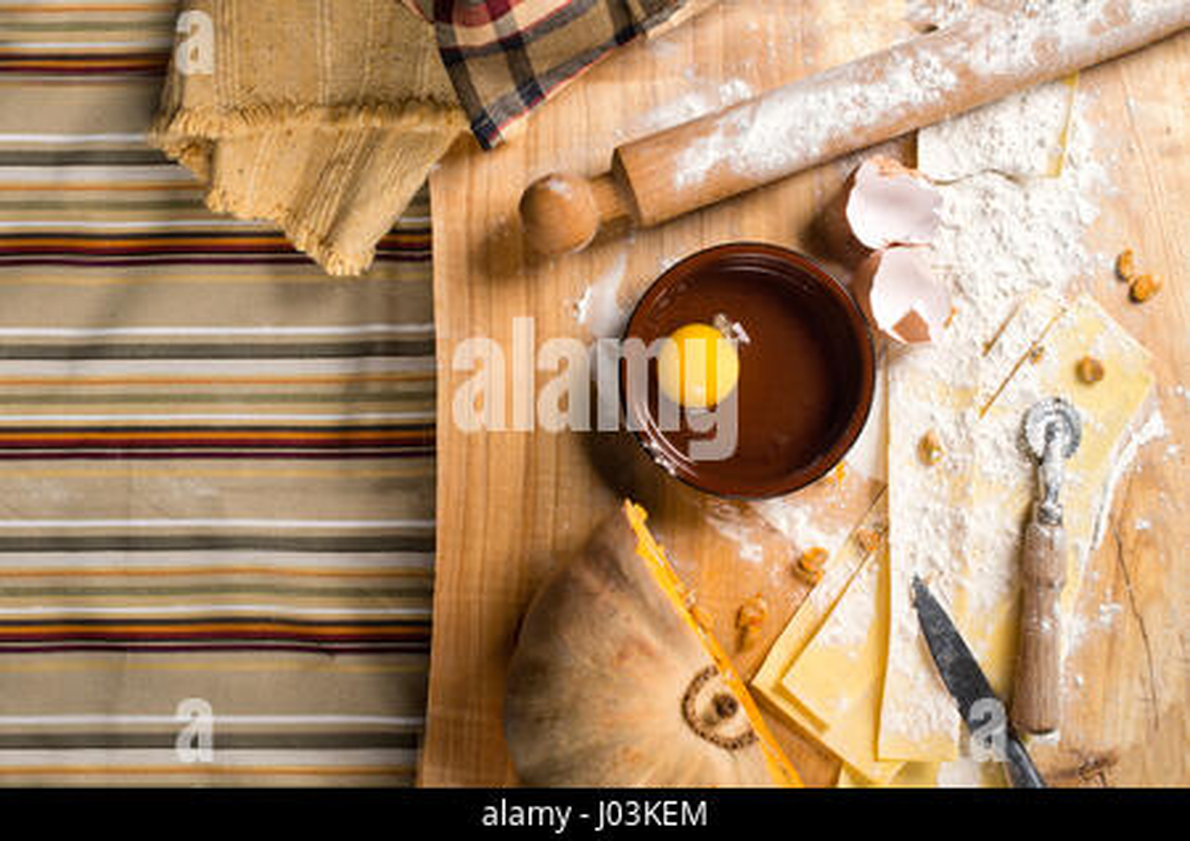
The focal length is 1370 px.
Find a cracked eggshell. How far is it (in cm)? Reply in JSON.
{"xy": [881, 210], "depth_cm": 70.9}
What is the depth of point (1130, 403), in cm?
71.9
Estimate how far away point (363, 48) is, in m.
0.765
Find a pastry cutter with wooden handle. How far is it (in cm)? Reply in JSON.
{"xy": [1043, 569], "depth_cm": 70.1}
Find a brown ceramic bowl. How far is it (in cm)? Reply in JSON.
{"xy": [776, 368], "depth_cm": 70.8}
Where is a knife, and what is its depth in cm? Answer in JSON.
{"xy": [971, 686], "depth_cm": 70.6}
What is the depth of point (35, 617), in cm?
86.1
